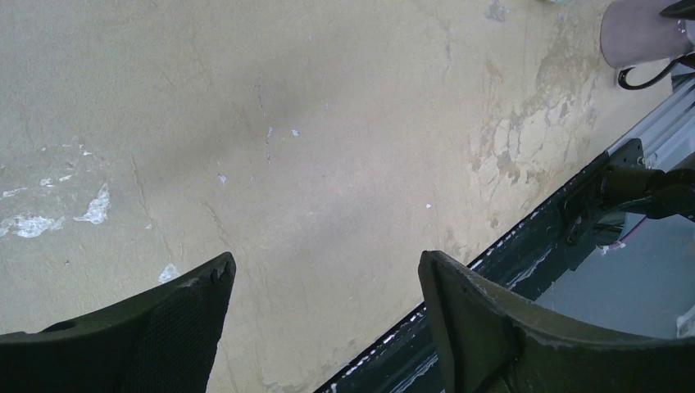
<question>In this picture, how far from the camera is the point at (21, 125)?
a: 4.5 in
b: 2.4 in
c: 8.7 in
d: 16.7 in</question>
<answer>c</answer>
<question>ok so the point at (589, 153) and the point at (30, 313), which one is further away from the camera in this shot
a: the point at (589, 153)
b: the point at (30, 313)</question>
<answer>a</answer>
<question>Does the camera see the point at (622, 204) from a shorter distance than the point at (165, 92)?
a: No
b: Yes</question>
<answer>a</answer>
<question>Has the point at (544, 188) got more than 14 in of space between it and the camera?
a: No
b: Yes</question>
<answer>b</answer>
<question>What distance separates the point at (589, 153) from the point at (165, 92)?
a: 21.2 in
b: 14.2 in</question>
<answer>a</answer>
<question>What distance separates the point at (585, 196) from the camera?
a: 19.3 in
b: 34.3 in
c: 61.1 in</question>
<answer>a</answer>
